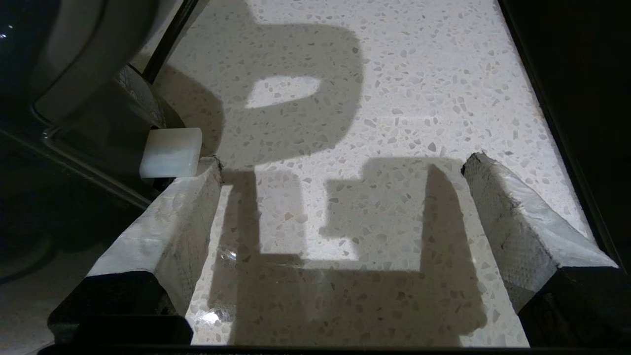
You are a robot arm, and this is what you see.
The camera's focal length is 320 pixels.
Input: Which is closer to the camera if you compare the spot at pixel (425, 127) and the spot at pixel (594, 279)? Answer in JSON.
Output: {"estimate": "spot at pixel (594, 279)"}
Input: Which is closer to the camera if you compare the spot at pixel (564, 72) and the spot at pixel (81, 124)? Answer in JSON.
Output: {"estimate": "spot at pixel (81, 124)"}
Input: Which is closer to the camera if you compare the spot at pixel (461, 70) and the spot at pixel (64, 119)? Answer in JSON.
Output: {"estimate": "spot at pixel (64, 119)"}
